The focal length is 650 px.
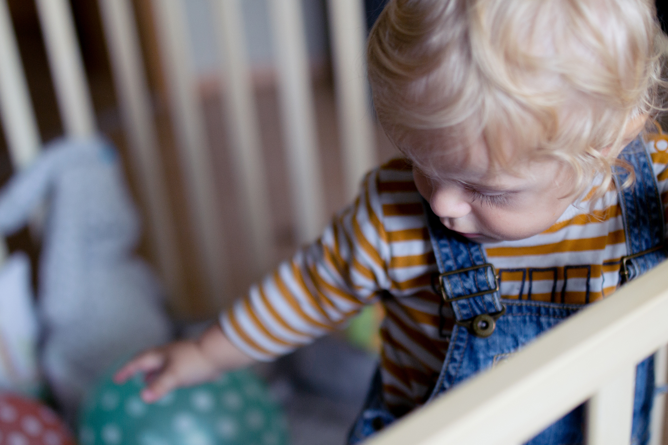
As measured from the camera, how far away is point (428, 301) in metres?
0.54

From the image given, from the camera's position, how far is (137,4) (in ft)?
8.75

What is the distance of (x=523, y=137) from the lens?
0.37 metres

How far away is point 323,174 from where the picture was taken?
2.14 metres

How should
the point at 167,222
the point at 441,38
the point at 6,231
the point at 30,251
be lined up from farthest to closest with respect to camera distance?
the point at 30,251
the point at 167,222
the point at 6,231
the point at 441,38

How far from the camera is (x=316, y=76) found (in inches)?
118

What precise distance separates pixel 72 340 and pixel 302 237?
0.43 meters

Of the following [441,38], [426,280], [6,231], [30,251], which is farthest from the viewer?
[30,251]

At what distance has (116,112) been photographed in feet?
8.81

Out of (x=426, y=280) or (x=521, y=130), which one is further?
(x=426, y=280)

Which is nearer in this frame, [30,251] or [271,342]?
[271,342]

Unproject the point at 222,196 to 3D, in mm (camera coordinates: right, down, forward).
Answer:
(-353, -83, 2062)

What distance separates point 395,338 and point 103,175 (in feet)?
2.28

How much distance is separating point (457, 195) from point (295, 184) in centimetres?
78

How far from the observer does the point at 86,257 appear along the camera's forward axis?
108 centimetres

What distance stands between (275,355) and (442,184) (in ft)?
0.93

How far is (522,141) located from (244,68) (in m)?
0.87

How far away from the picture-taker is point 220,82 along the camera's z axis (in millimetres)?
2965

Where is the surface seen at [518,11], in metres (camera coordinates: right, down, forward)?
(0.10, -0.11, 0.35)

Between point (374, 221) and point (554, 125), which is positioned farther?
point (374, 221)

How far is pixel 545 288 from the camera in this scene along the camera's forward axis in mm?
502

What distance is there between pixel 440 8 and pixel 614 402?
232 millimetres

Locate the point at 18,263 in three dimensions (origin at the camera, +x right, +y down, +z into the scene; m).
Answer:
(-0.49, 0.06, 1.00)
